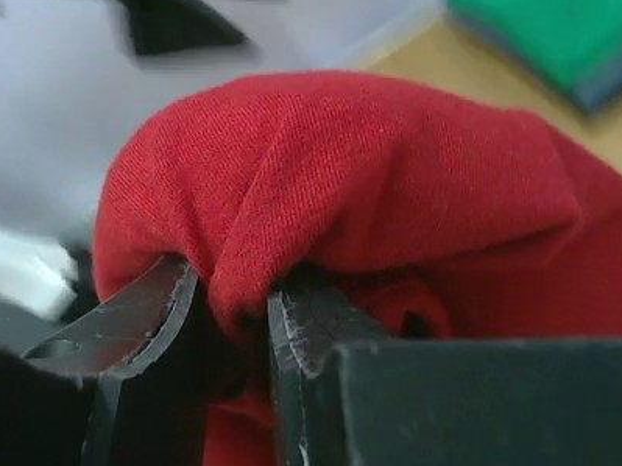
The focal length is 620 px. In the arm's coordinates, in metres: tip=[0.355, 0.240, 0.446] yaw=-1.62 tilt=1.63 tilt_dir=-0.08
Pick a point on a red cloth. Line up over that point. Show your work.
Red cloth: pixel (454, 214)
Where the gripper would land: below the picture
Error right in the picture ≈ 0.050 m
Error up in the picture ≈ -0.018 m (measured parallel to the ground, though from here the point appears above the landing spot)
Picture right, in the arm's axes = (cos(yaw), sin(yaw)) = (cos(-1.62), sin(-1.62)) = (-0.049, -0.999)
Picture up, in the arm's axes = (-sin(yaw), cos(yaw)) = (0.999, -0.049)
Move = error right × picture right + error up × picture up = 0.050 × (-0.049, -0.999) + (-0.018) × (0.999, -0.049) = (-0.020, -0.049) m
Target = tip + move = (0.355, 0.240) + (-0.020, -0.049) = (0.335, 0.191) m
Distance to move = √((-0.020)² + (-0.049)²) = 0.053 m
Lined up to begin with (within 0.02 m)? 0.053 ≥ 0.02, so no
